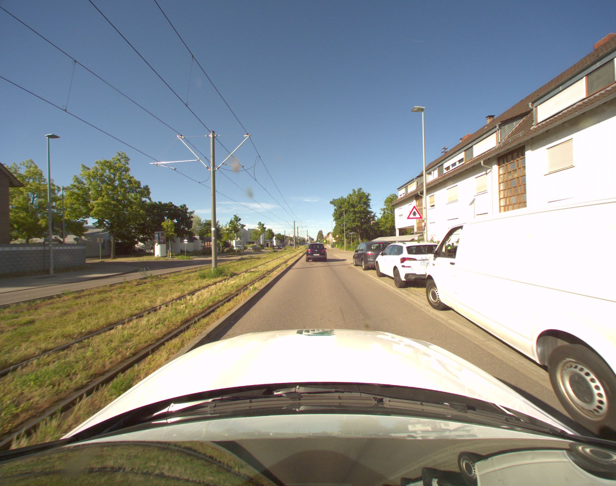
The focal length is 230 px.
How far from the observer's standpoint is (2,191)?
670 inches

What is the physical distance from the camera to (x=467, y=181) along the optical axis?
59.3 feet

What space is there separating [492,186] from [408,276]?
44.5ft

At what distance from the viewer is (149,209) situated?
3616cm

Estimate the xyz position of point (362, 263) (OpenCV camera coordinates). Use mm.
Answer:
(2906, 1241, 13399)

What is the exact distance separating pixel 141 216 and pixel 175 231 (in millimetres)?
6450

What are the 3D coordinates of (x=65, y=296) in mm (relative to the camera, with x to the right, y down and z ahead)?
(-8046, 1777, 7504)

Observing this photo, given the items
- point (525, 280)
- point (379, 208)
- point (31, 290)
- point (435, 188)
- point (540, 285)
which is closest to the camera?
point (540, 285)

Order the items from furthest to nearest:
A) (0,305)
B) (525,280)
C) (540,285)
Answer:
(0,305) → (525,280) → (540,285)

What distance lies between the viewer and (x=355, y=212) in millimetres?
47130

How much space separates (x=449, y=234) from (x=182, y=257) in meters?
34.1

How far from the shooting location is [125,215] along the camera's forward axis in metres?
31.1

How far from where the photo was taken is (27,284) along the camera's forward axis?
11397 mm

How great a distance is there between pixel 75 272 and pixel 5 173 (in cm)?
970

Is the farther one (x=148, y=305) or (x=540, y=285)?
(x=148, y=305)

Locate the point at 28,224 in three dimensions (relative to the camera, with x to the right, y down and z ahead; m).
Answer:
(-36.89, -2.18, 29.97)

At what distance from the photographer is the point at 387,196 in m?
49.2

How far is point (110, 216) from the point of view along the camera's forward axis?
98.8 ft

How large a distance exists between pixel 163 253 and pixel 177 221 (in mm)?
6475

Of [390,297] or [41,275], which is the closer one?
[390,297]

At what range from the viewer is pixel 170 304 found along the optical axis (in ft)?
20.4

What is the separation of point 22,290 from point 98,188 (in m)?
26.5

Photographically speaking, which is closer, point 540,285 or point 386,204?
point 540,285
